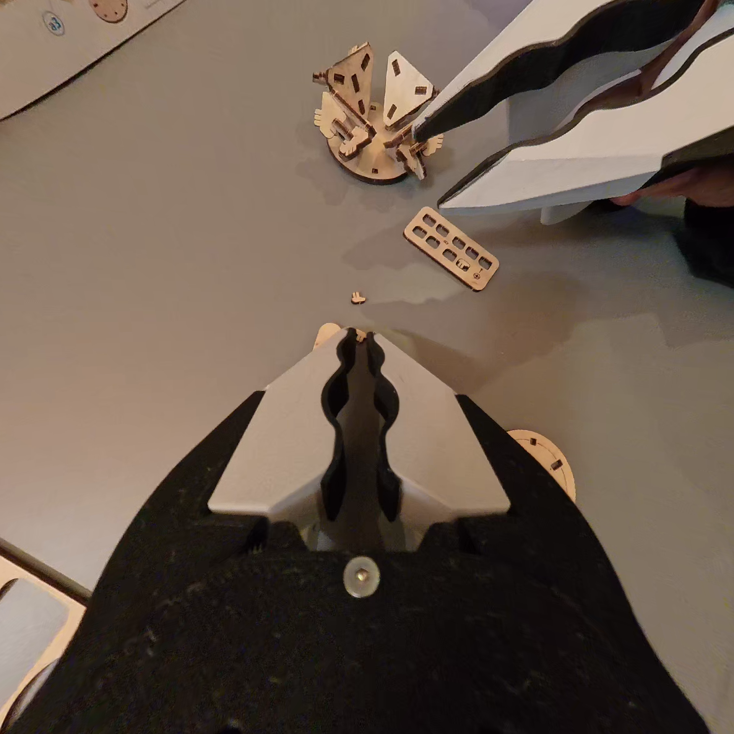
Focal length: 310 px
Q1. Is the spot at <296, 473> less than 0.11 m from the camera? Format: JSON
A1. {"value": true}

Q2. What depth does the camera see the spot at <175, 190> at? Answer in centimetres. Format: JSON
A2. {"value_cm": 15.4}

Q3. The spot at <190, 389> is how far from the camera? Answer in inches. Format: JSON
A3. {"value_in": 5.3}

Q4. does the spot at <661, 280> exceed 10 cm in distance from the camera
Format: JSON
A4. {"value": true}

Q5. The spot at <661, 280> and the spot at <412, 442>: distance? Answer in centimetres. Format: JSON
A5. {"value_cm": 22.0}

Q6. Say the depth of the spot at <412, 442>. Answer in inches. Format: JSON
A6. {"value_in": 3.1}

